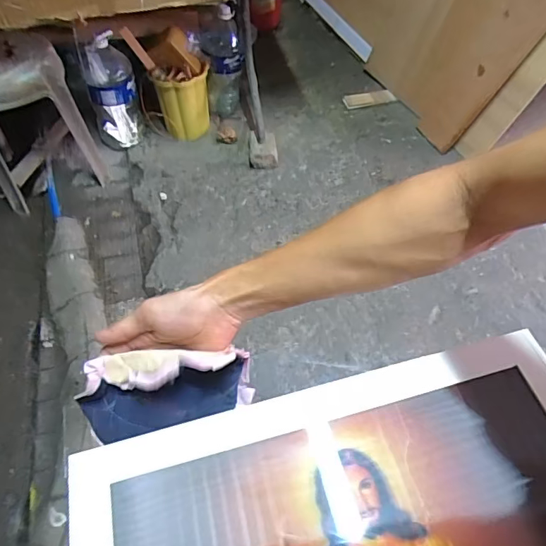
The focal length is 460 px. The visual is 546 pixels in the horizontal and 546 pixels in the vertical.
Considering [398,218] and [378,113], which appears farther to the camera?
[378,113]

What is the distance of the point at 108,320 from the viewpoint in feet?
4.357

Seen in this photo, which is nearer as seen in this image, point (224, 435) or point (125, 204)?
point (224, 435)

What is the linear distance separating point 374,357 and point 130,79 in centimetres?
127.7

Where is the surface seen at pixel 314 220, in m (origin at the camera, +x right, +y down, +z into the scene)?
(0.141, -0.177, 1.538)

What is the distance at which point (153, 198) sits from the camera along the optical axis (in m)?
1.607

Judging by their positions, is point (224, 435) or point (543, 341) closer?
point (224, 435)

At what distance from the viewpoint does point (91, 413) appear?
1.337ft

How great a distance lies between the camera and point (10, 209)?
1.576 meters

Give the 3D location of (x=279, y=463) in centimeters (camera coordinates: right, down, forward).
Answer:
(0.6, 16.0, 38.4)

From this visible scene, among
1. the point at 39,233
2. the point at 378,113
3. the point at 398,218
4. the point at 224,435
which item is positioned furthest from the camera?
the point at 378,113

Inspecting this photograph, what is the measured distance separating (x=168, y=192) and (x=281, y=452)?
1359mm

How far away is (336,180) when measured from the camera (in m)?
1.635

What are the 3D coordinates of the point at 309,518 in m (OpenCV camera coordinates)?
(0.028, 0.191, 0.356)

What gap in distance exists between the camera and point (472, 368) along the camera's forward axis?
1.374 feet

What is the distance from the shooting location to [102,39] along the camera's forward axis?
1525 mm

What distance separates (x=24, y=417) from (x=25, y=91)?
0.905 metres

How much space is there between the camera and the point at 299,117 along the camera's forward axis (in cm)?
195.2

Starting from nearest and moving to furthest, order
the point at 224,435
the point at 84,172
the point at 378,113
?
the point at 224,435, the point at 84,172, the point at 378,113

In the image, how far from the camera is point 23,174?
5.361 ft

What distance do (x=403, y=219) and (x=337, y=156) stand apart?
1454mm

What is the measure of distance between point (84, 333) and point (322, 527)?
1.075 metres

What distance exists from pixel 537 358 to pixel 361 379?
0.547ft
